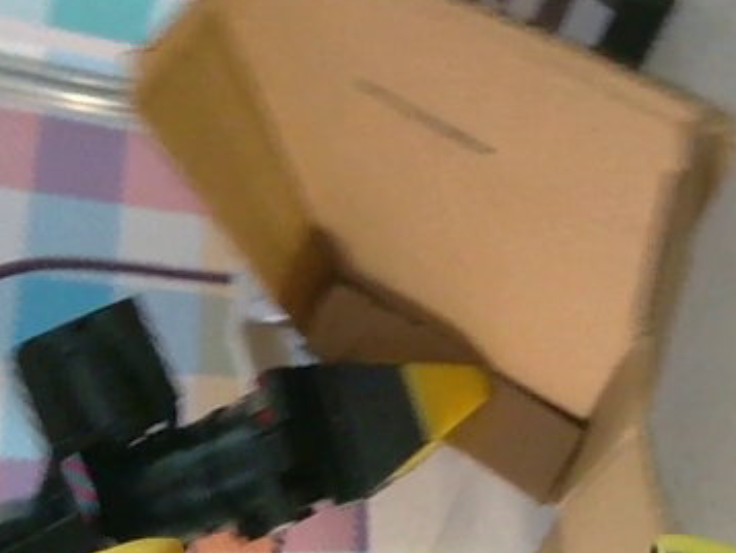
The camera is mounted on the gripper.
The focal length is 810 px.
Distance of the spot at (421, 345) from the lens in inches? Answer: I'd estimate 14.6 in.
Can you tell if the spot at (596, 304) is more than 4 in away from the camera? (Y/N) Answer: Y
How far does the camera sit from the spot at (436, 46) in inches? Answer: 6.5 in from the camera.
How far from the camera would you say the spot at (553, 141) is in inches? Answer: Its depth is about 6.6 in.
